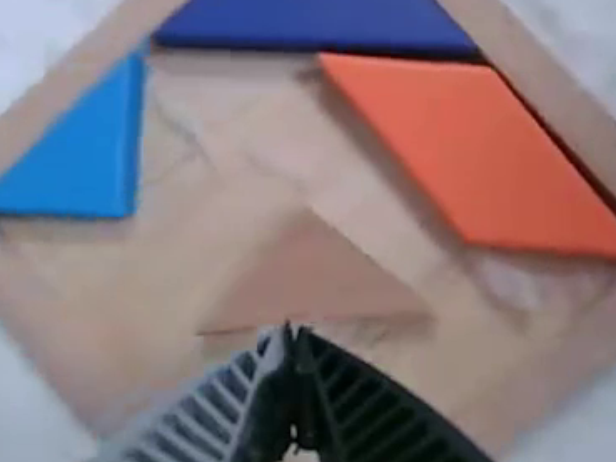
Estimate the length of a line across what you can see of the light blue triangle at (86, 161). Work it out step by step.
Actual size ≈ 2.5 cm
Edges: (51, 124), (135, 212)
Size in the image = √((135 - 51)² + (212 - 124)²) = 122 px
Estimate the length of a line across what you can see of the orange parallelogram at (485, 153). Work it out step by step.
Actual size ≈ 2.5 cm
Edges: (431, 200), (532, 115)
Size in the image = √((532 - 431)² + (200 - 115)²) = 132 px
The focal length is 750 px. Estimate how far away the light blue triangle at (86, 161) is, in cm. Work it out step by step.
Depth = focal length × actual size / size in the image = 750 × 2.5 / 122 = 15.4 cm
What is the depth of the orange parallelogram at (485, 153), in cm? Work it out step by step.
Depth = focal length × actual size / size in the image = 750 × 2.5 / 132 = 14.2 cm
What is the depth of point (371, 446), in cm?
10.1
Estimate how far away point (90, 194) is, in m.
0.157
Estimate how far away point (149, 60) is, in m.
0.164
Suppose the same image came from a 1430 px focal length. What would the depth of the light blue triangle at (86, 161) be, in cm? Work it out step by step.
Depth = focal length × actual size / size in the image = 1430 × 2.5 / 122 = 29.3 cm
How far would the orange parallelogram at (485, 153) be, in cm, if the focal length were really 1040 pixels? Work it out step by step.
Depth = focal length × actual size / size in the image = 1040 × 2.5 / 132 = 19.7 cm
